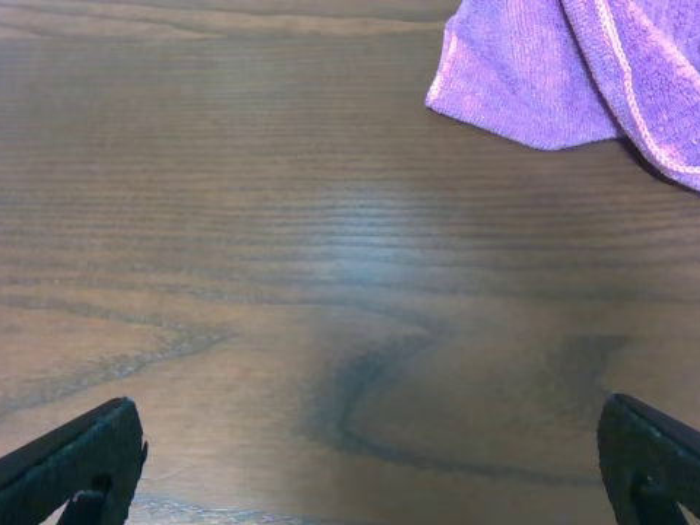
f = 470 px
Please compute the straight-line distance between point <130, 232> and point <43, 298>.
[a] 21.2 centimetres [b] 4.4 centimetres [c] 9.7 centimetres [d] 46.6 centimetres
b

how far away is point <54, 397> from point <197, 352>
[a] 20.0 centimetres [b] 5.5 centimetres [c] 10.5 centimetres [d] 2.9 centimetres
b

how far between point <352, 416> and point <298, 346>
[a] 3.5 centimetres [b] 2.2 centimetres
a

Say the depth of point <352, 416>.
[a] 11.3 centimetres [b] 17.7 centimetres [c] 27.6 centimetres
b

